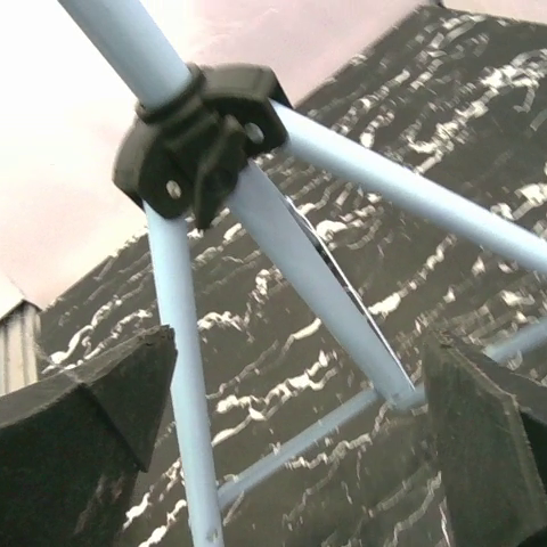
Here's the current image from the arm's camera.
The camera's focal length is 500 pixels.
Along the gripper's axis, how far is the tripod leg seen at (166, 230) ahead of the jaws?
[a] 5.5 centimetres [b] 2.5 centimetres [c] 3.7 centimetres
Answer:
c
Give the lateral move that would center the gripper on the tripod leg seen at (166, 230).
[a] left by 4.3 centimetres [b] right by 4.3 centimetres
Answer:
a
